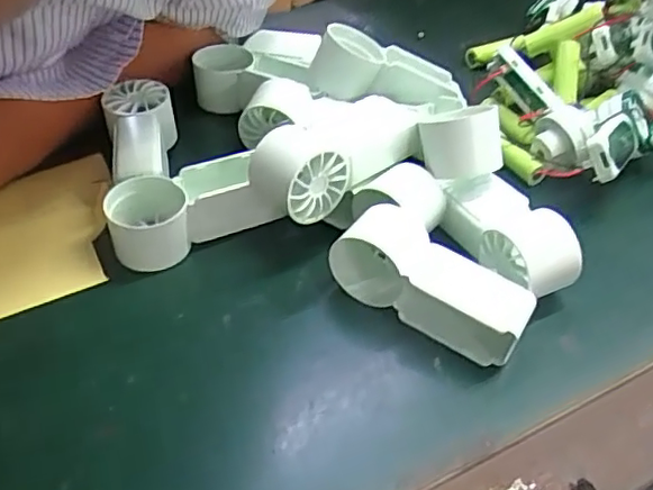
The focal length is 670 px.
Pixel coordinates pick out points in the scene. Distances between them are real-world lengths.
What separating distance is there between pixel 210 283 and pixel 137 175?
7.0 centimetres

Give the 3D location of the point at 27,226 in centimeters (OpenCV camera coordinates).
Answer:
(-15.8, -1.0, 35.3)

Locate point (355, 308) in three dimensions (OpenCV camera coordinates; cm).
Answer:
(1.4, 3.1, 32.9)

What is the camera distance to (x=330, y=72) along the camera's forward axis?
404mm

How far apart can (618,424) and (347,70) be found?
0.24 meters

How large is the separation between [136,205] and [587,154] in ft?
0.79

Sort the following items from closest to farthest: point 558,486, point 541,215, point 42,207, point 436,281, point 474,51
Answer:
point 558,486 → point 436,281 → point 541,215 → point 42,207 → point 474,51

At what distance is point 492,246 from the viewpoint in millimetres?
318

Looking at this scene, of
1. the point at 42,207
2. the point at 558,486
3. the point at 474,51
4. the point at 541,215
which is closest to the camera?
the point at 558,486

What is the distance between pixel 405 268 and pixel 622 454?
0.12 meters

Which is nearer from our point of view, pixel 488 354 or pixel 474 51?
pixel 488 354

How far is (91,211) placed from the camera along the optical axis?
36.2cm

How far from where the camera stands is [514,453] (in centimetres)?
26.6

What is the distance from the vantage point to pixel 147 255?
0.34 metres

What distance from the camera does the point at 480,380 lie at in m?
0.30

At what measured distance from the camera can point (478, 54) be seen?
0.48 m

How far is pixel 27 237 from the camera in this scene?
34.9cm

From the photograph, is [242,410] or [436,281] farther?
[242,410]

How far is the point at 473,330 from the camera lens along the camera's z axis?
30.5 cm

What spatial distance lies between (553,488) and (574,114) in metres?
0.22

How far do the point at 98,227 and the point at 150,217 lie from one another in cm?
2.8

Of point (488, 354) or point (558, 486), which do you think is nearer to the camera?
point (558, 486)

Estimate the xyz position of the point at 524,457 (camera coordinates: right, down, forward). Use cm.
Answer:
(7.9, 8.5, 26.5)
